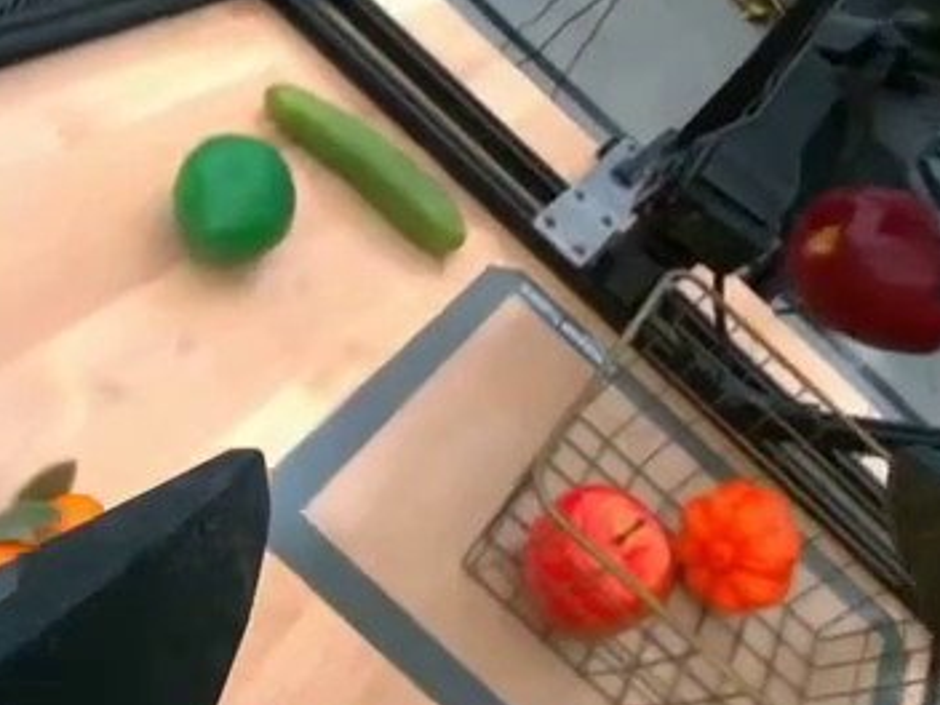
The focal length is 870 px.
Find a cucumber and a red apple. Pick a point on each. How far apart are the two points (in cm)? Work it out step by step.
Cucumber: pixel (324, 129), depth ~ 58.0 cm
Red apple: pixel (591, 607), depth ~ 44.7 cm
Difference in the image plane ~ 32.4 cm
Depth difference = 58.0 - 44.7 = 13.3 cm
Straight-line distance = sqrt(difference in the image plane**2 + depth difference**2) = sqrt(32.4**2 + 13.3**2) = 35.0 cm
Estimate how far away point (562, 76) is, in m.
2.505
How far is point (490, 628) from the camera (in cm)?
47.0
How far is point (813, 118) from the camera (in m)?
0.576
